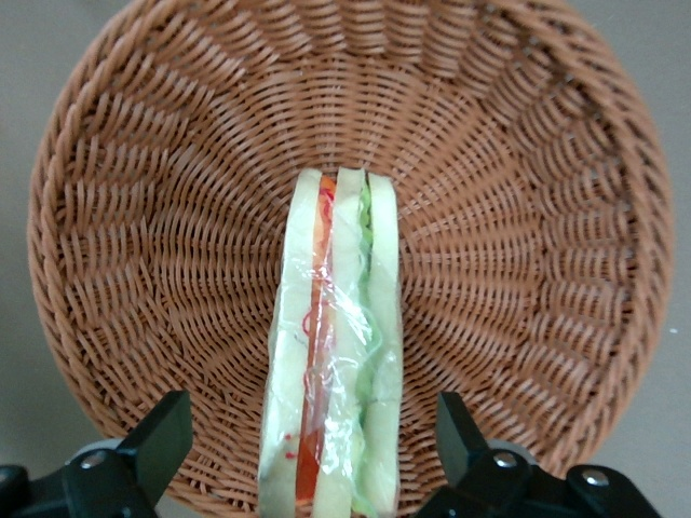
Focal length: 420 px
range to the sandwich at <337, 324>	158 millimetres
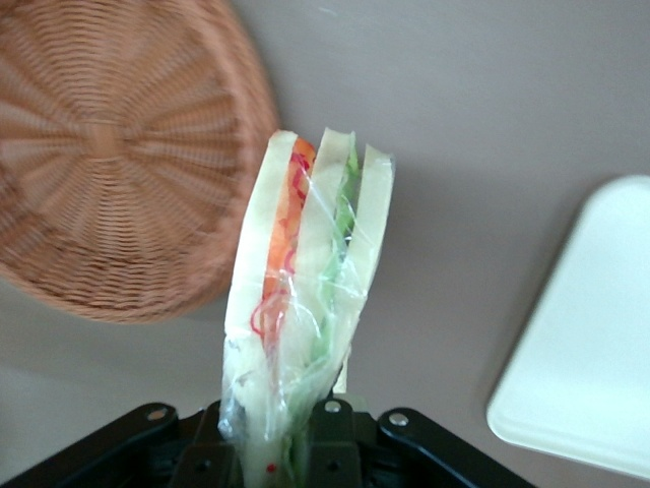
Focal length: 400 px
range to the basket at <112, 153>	319 millimetres
